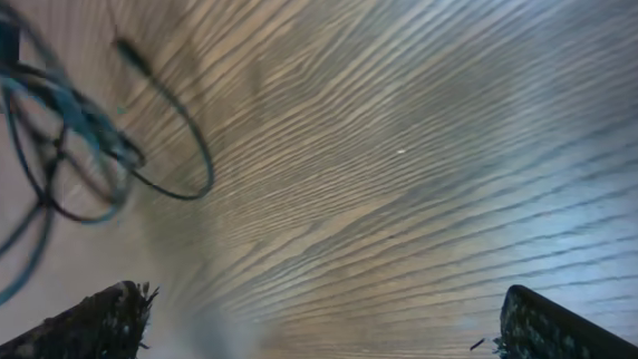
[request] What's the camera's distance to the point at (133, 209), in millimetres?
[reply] 418
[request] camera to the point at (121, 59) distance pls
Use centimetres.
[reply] 29.2
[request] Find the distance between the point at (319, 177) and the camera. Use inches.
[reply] 9.2
